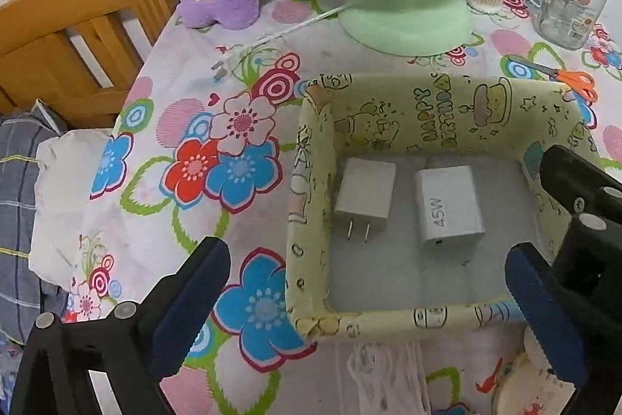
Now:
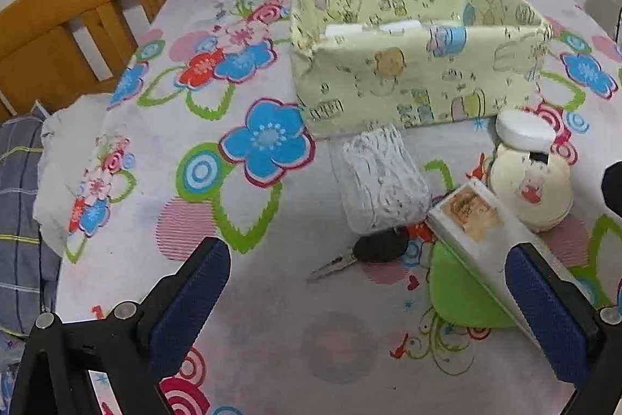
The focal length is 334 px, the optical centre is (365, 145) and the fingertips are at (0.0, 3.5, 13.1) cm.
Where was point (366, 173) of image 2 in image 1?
[369, 398]
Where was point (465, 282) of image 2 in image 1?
out of view
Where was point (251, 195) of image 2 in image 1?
[248, 376]
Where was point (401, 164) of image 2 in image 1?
[406, 399]
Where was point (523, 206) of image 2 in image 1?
out of view
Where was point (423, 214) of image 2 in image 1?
out of view
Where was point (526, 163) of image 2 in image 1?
[542, 377]
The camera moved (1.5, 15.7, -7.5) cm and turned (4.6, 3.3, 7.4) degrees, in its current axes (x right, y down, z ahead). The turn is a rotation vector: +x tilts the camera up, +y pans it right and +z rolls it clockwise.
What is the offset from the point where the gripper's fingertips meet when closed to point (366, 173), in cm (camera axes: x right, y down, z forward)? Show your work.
Match in image 1: (369, 398)
Lens distortion: too large to triangulate
Depth by eye ≈ 23.2 cm
Right of the camera = (x − centre x) × depth ÷ focal length = (366 − 365) × 23.2 ÷ 334 = 0.1 cm
Down from the camera = (y − centre y) × depth ÷ focal length = (173 − 145) × 23.2 ÷ 334 = 1.9 cm
From the fingertips = (right, down, depth) − fingertips = (0.1, 1.9, 23.2) − (0.0, 3.5, 13.1) = (0.1, -1.6, 10.1) cm
Between the fingers? no
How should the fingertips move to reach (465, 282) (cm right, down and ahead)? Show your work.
Match in image 1: out of view, so can't triangulate
Depth by eye ≈ 19.6 cm
Right of the camera ≈ 6.5 cm
Down from the camera ≈ 8.9 cm
From the fingertips = (right, down, depth) − fingertips = (6.5, 8.9, 19.6) − (0.0, 3.5, 13.1) = (6.5, 5.4, 6.5) cm
Between the fingers? no
